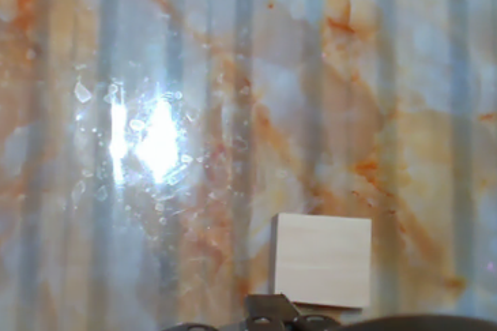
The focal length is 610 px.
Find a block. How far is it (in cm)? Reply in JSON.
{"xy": [320, 256], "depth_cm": 34.0}
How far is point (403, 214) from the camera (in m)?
0.385
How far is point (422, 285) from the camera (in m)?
0.380
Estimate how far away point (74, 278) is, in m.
0.396
